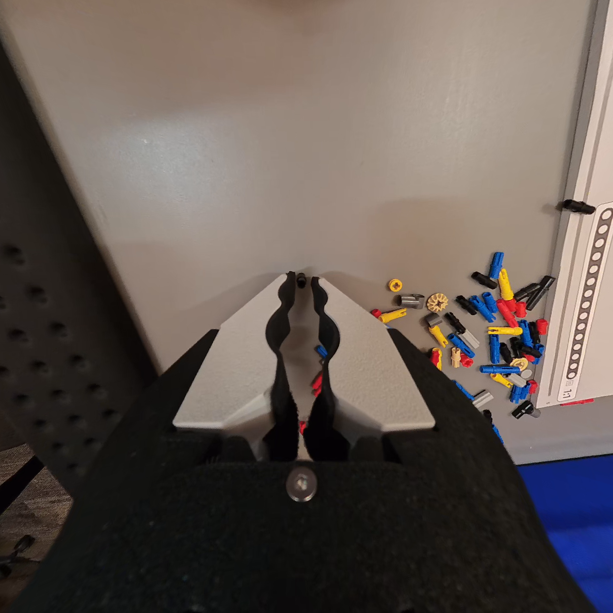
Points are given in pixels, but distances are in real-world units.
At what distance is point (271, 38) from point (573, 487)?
0.36 metres

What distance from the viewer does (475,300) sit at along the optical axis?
164 millimetres

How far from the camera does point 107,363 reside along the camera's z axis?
157 millimetres

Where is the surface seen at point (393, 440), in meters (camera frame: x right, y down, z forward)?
(0.021, 0.032, 0.061)

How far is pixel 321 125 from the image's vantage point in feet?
0.43

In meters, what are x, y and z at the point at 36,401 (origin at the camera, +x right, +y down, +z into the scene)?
(-0.172, 0.060, 0.163)

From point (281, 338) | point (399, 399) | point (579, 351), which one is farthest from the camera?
point (579, 351)

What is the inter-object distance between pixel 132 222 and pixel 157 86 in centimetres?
6.7

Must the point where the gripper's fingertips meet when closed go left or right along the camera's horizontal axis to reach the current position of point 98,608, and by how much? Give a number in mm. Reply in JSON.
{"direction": "left", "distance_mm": 29}

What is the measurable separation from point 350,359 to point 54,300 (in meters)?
0.16

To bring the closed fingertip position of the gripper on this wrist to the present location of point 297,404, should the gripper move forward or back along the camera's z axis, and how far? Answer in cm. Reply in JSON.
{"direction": "forward", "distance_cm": 4.6}

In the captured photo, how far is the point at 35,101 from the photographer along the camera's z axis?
4.81 inches

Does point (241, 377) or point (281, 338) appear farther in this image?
point (281, 338)

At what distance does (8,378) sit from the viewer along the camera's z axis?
0.16 metres

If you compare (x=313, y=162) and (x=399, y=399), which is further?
(x=313, y=162)

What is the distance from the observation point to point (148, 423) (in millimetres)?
64

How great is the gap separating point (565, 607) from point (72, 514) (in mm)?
84

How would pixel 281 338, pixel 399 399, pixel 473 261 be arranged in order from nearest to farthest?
1. pixel 399 399
2. pixel 281 338
3. pixel 473 261

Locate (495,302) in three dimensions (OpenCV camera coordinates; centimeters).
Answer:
(12.1, -0.3, 16.5)

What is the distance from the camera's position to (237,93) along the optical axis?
0.406 feet

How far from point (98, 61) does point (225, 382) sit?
15.7cm

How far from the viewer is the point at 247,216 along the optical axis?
145 millimetres

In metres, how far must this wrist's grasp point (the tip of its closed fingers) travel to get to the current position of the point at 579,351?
0.20

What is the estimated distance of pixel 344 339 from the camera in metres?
0.09

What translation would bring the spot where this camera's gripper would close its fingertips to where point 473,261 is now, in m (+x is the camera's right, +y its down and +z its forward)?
(0.105, -0.012, 0.007)

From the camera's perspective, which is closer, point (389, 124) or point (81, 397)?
point (389, 124)

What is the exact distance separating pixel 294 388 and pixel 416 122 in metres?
0.18
